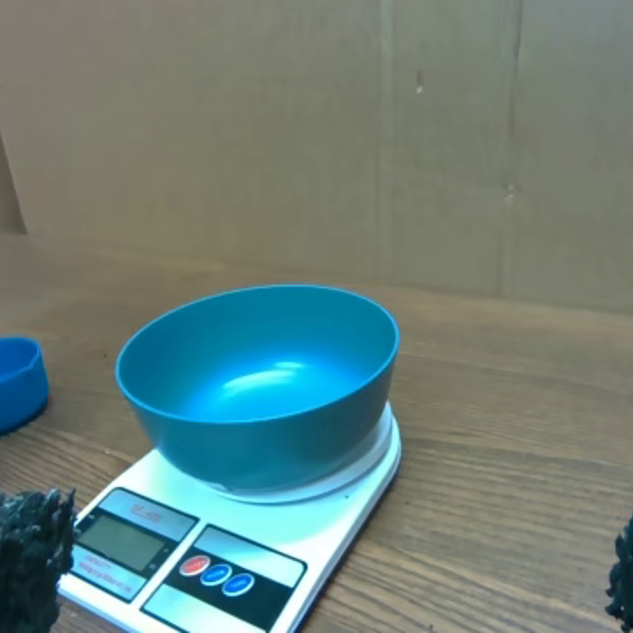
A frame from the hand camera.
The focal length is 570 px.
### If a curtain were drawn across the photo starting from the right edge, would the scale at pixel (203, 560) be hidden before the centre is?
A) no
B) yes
A

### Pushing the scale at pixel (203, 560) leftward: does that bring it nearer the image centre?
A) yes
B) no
B

